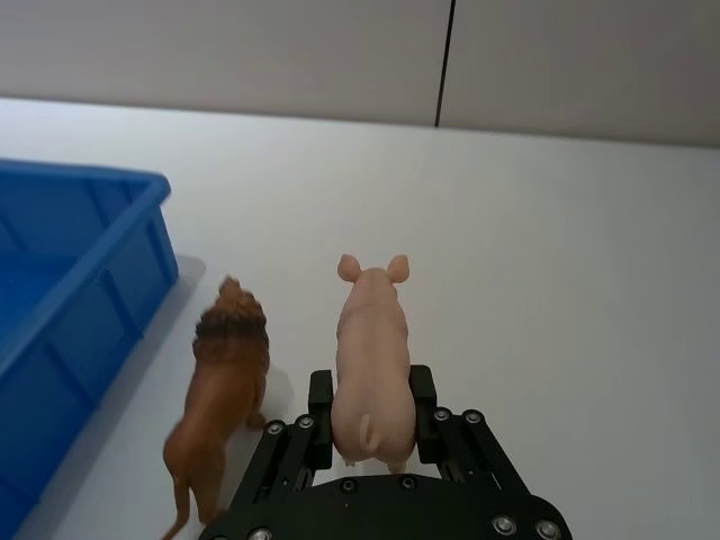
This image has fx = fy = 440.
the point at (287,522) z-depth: 100 mm
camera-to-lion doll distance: 186 mm
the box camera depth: 271 mm
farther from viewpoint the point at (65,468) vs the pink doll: the point at (65,468)
